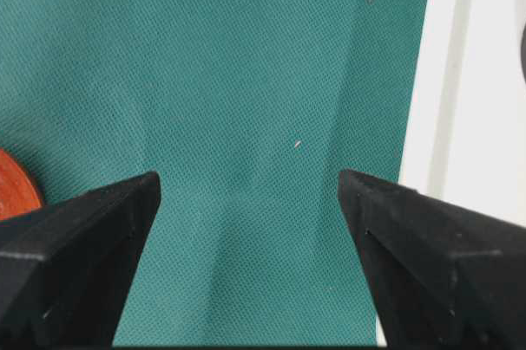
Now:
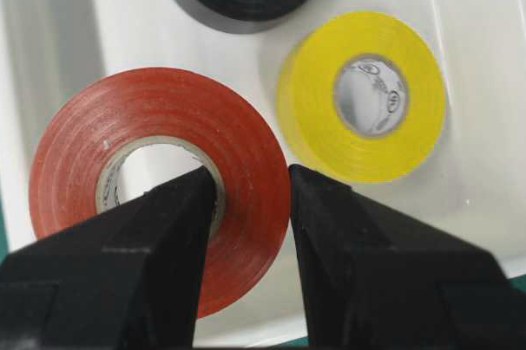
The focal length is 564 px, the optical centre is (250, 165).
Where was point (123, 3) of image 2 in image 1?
[485, 68]
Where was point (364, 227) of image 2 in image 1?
on the gripper
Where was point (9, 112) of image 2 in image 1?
[424, 132]
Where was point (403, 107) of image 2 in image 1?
out of view
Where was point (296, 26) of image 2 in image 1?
out of view
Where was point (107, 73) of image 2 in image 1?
[453, 123]
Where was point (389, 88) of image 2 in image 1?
out of view
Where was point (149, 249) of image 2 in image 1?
on the gripper
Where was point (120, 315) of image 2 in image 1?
on the gripper
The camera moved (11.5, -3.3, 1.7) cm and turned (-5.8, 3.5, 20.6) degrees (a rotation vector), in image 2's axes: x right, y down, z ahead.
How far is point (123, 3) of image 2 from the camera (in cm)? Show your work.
In image 1: (485, 68)
Lens distortion: small
Corrected for the turn = (485, 68) rotated by (5.8, -3.5, -20.6) degrees = (393, -60)
Shift in x = 393 - 123 = 270 px
Pixels from centre = 393 - 250 = 143 px
Depth = (focal length × move right - pixels from centre × move ahead) / shift = (564 × 11.5 - 143 × 1.7) / 270 = (6486 - 243.1) / 270 = 6242.9 / 270 = 23.1 cm
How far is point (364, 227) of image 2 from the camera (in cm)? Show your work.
In image 1: it moves with the camera, so can't triangulate
Depth by eye ≈ 10.0 cm
